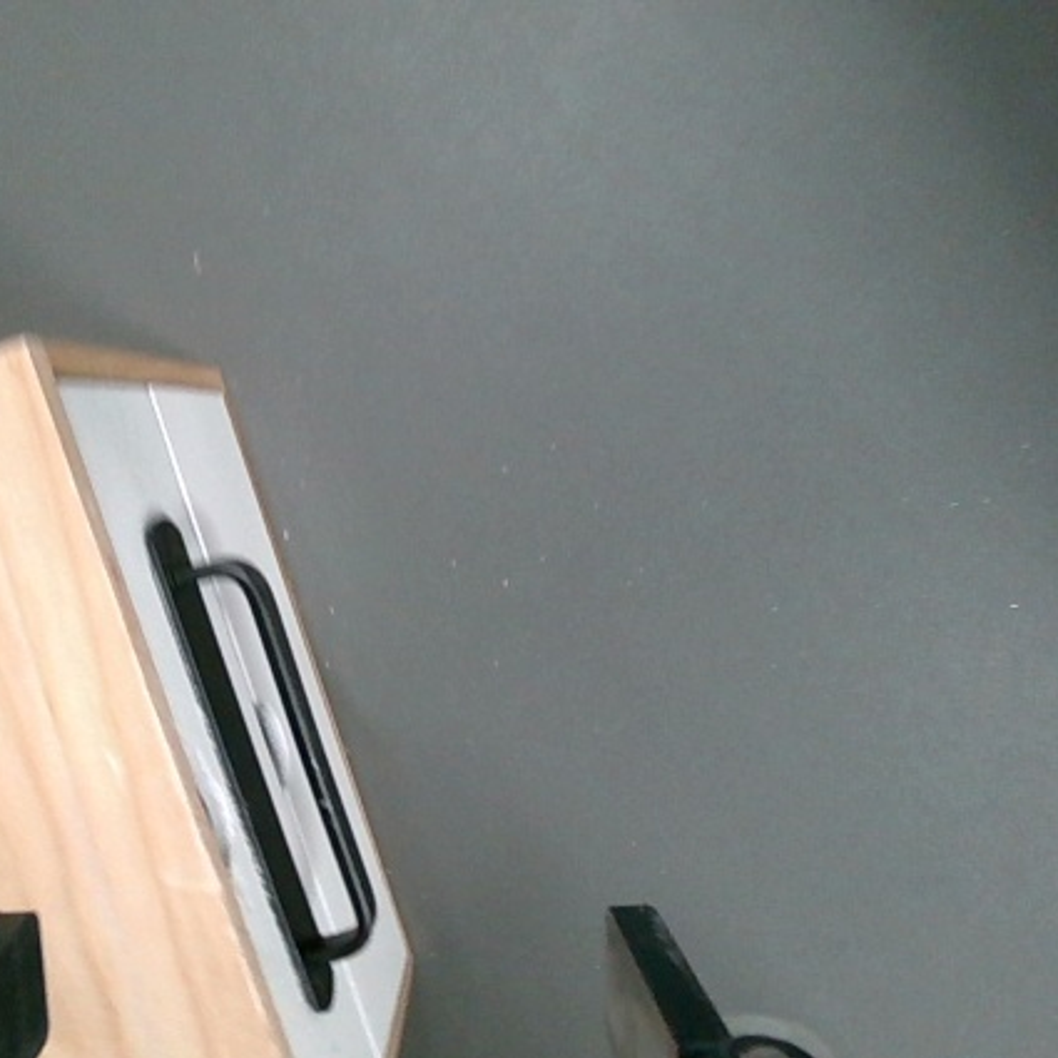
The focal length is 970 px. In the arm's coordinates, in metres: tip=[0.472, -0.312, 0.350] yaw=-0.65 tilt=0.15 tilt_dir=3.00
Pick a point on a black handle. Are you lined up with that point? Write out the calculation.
Black handle: pixel (317, 947)
Spot straight below the gripper: (455, 616)
Error right in the picture ≈ -0.046 m
Error up in the picture ≈ -0.108 m
Picture right, in the arm's axes = (cos(yaw), sin(yaw)) = (cos(-0.65), sin(-0.65)) = (0.796, -0.605)
Picture up, in the arm's axes = (-sin(yaw), cos(yaw)) = (0.605, 0.796)
Move = error right · picture right + error up · picture up = -0.046 · (0.796, -0.605) + (-0.108) · (0.605, 0.796) = (-0.102, -0.058) m
Target = tip + move = (0.472, -0.312) + (-0.102, -0.058) = (0.370, -0.370) m
Length of the move = √((-0.102)² + (-0.058)²) = 0.117 m
Lined up (within 0.02 m)? 0.117 ≥ 0.02, so no
